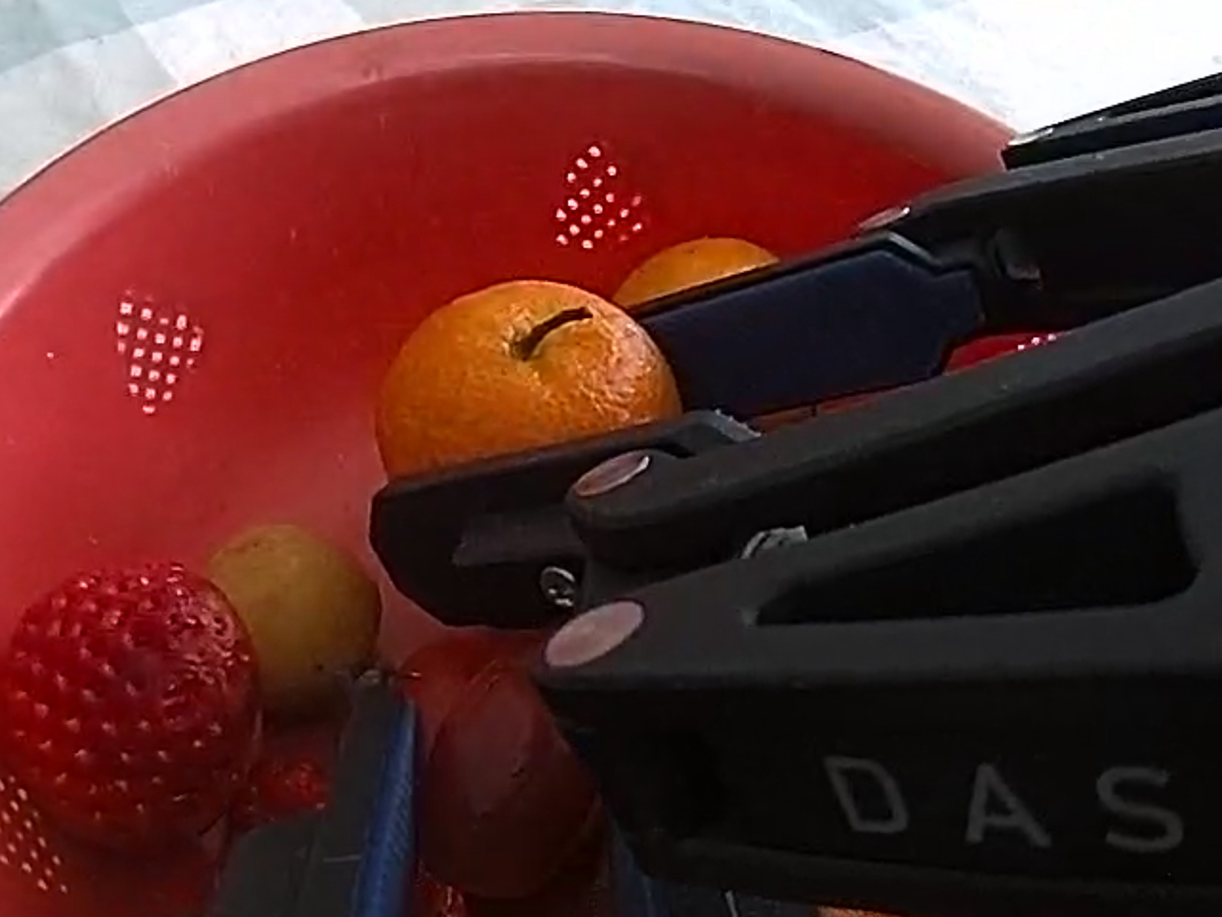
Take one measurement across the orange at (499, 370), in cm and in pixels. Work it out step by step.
True size ≈ 3.5 cm
Endpoints: (377, 397), (651, 337)
Size in the image = √((651 - 377)² + (397 - 337)²) = 280 px
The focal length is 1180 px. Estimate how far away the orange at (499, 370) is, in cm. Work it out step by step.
Depth = focal length · true size / size in the image = 1180 · 3.5 / 280 = 14.8 cm
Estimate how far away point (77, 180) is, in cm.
16.3
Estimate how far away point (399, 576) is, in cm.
13.2
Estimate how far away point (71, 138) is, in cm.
26.4
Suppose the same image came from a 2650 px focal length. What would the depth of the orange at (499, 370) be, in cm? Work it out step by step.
Depth = focal length · true size / size in the image = 2650 · 3.5 / 280 = 33.1 cm
